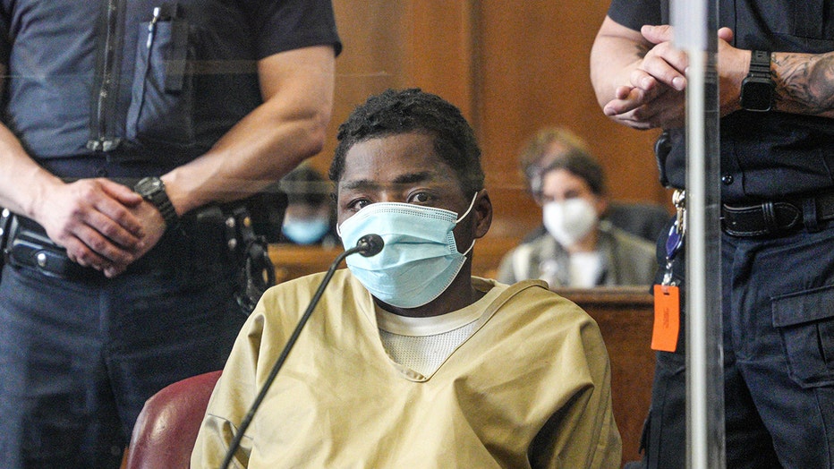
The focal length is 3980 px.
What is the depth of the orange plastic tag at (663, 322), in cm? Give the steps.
Opposite edges: (667, 284), (664, 352)
Physical size ≈ 7.1 cm
Apparent size = √((667 - 664)² + (352 - 284)²) = 68 px
Depth = focal length × physical size / apparent size = 3980 × 7.1 / 68 = 415.6 cm
